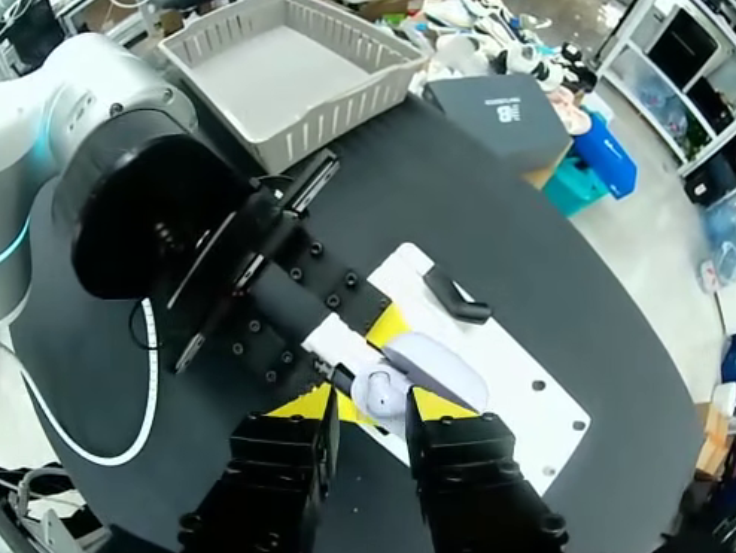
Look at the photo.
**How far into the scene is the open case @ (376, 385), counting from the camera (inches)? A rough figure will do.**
5

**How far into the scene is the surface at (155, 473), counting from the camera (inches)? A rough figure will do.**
9

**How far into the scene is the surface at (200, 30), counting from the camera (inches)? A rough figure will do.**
13

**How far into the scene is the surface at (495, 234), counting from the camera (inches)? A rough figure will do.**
13

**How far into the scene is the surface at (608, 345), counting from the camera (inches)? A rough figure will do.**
12

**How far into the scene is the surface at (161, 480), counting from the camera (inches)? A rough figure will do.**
9

